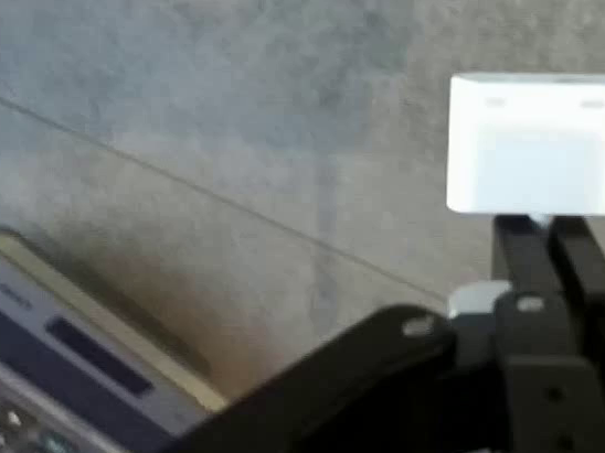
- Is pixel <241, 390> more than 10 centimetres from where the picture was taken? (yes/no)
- yes
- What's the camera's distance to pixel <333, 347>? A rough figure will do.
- 12 centimetres
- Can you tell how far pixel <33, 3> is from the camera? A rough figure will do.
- 21 centimetres
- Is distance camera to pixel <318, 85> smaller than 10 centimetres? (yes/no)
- no
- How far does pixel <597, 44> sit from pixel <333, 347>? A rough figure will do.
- 13 centimetres
